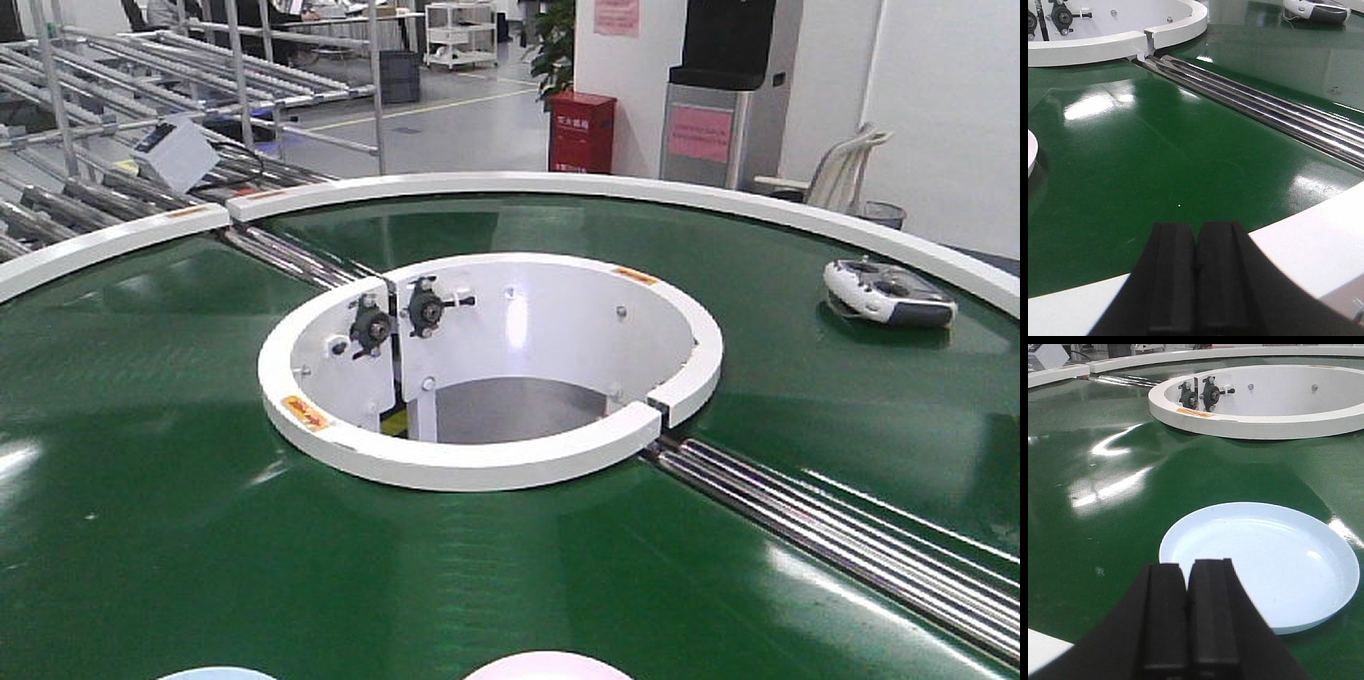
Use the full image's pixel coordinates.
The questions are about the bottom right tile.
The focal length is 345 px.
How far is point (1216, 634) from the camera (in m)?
0.08
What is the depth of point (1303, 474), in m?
0.52
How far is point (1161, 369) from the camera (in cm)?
142.1
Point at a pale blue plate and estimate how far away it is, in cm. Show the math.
Location: (1262, 564)
Endpoints: (1189, 514), (1346, 604)
Apparent span = sqrt((1346 - 1189)^2 + (604 - 514)^2) = 181 px
Actual span: about 18.1 cm
Depth = focal length * actual span / apparent span = 345 * 18.1 / 181 = 34.5 cm
